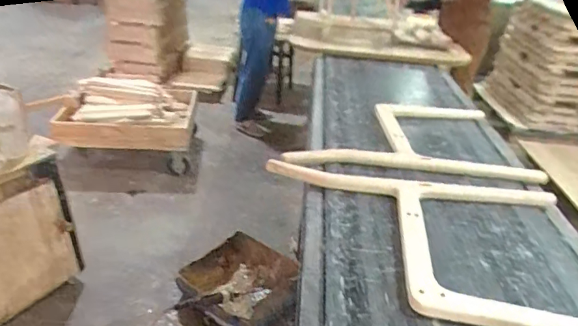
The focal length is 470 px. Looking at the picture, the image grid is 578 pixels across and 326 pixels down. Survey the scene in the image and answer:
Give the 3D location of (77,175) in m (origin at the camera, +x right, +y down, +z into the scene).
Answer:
(-1.085, 0.062, 2.390)

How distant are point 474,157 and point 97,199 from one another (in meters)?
1.626

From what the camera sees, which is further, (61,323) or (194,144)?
(194,144)

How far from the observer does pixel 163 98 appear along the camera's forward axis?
231.5 centimetres

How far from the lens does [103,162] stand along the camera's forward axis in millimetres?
2352

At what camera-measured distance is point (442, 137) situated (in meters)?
1.564

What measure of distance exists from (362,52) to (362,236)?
1.573 m

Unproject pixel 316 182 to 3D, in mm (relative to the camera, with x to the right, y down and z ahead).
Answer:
(78, 56, 1313)

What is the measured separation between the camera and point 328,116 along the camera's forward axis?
1784 millimetres

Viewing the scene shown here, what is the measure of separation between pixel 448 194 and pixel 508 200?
0.602 ft

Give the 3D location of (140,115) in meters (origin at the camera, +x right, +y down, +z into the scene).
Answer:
(-0.675, -0.217, 2.111)

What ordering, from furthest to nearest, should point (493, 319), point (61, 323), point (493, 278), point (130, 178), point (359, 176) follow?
point (130, 178) > point (61, 323) > point (359, 176) > point (493, 278) > point (493, 319)

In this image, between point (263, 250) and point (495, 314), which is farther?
point (263, 250)

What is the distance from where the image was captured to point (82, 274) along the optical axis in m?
1.716

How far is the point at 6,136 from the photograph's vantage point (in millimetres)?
1272

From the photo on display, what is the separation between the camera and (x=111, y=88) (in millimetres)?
1996

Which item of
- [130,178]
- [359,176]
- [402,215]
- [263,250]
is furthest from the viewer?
[130,178]

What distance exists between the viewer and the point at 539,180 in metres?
1.376

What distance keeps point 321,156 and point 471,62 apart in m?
1.564

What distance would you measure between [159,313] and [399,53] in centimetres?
176.6

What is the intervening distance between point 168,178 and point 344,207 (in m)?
1.510

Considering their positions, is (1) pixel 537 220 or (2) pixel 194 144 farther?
(2) pixel 194 144

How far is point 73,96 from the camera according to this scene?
6.457 feet
